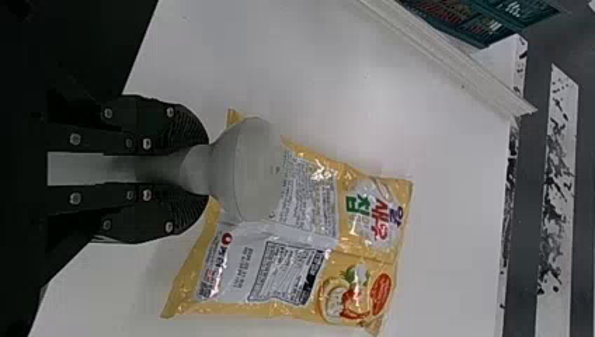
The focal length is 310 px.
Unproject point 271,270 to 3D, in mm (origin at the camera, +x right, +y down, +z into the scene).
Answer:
(-28, 93, 275)

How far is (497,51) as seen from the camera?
0.575 metres

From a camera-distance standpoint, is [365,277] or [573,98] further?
[573,98]

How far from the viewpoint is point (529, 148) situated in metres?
1.991

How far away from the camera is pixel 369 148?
0.407 metres

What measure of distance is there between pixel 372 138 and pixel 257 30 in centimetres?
19.8

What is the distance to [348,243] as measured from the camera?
0.971ft

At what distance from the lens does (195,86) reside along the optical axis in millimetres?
311

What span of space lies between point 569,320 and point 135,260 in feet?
9.036

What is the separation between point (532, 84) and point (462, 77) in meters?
2.105

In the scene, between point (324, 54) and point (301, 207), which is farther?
point (324, 54)

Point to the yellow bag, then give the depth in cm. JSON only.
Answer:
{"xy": [293, 232], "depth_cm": 27.6}

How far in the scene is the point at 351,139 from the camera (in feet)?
1.296

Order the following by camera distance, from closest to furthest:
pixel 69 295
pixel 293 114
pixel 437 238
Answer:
pixel 69 295
pixel 293 114
pixel 437 238

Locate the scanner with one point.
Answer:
[246,169]

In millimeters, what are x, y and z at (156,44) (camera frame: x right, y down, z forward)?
(-143, -121, 298)

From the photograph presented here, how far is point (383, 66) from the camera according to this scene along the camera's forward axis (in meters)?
0.432

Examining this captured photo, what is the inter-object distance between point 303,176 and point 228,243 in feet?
0.321

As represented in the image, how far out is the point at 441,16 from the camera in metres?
0.472
